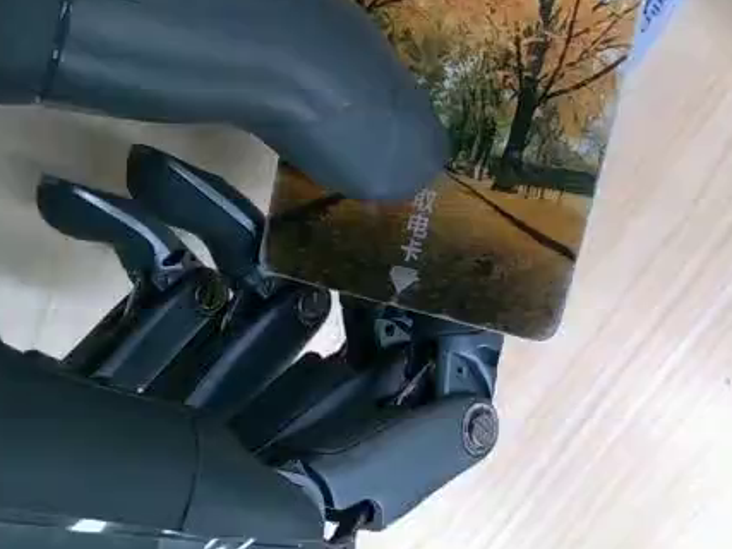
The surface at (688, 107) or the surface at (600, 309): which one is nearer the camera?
The surface at (688, 107)
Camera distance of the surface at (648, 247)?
Approximately 22.0 cm
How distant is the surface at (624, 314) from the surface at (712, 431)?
Approximately 8.2 cm
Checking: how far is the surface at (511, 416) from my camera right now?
Approximately 24.5 cm
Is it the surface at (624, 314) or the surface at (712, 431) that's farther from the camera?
The surface at (712, 431)
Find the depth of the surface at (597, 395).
Approximately 24.9 cm
